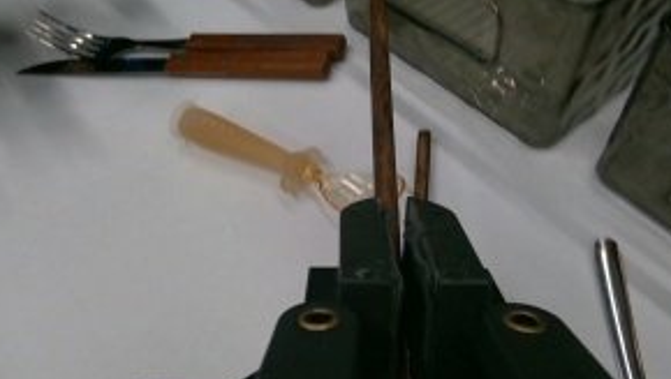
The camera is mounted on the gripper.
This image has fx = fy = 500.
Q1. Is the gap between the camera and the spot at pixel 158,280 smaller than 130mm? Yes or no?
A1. No

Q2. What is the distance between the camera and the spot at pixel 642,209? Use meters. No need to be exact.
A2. 0.21m

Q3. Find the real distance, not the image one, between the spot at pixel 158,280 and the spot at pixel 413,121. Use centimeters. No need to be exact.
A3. 14cm

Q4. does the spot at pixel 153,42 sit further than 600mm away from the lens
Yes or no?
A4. No

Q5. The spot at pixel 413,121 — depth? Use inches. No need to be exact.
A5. 10in

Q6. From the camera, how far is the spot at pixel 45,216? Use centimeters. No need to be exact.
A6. 25cm

